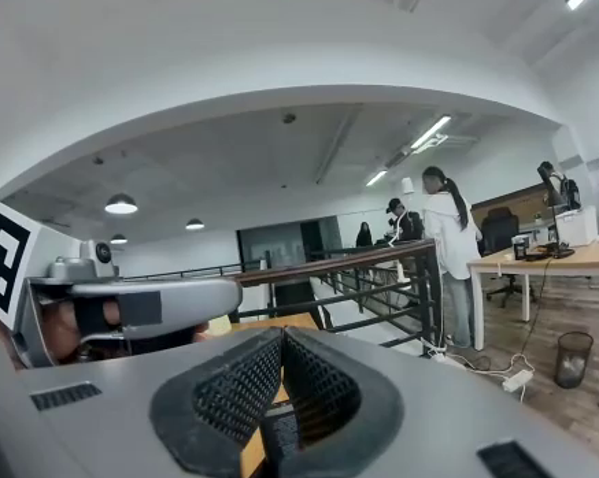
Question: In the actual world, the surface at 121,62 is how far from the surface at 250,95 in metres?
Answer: 1.42 metres

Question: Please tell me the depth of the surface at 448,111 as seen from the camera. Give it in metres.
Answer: 3.21 metres

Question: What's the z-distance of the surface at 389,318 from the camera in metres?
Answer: 1.30 metres

